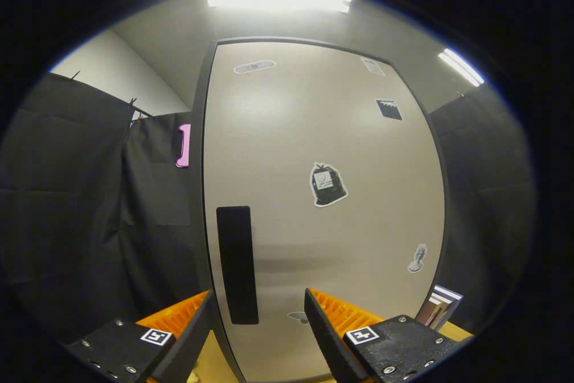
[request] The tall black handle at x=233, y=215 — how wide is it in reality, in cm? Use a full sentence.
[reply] The breadth of the tall black handle at x=233, y=215 is about 3 centimeters.
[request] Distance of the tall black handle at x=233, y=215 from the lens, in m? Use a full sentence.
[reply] Along the camera's viewing axis, the tall black handle at x=233, y=215 is 0.17 meters out.
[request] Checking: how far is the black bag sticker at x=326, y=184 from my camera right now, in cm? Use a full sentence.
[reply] The estimated depth of the black bag sticker at x=326, y=184 from the camera is 19 centimeters.
